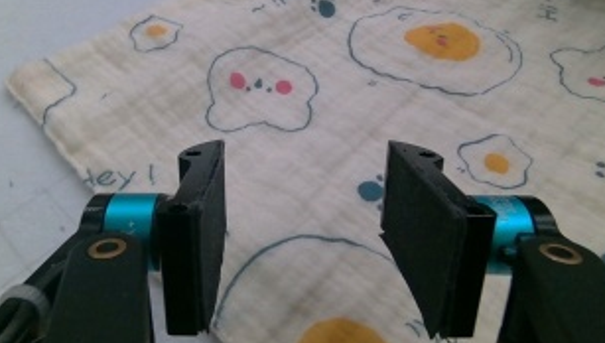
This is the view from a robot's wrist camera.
the point at <170, 129> range from camera = 178 mm.
the point at <416, 22> distance from lens = 243 mm.
the point at <62, 225> observed depth = 147 mm.
the point at <584, 150> z distance from camera = 195 mm.
estimated 3D distance, the point at <584, 150> to the point at <241, 342> = 166 mm.
depth of the point at <270, 36> = 224 mm.
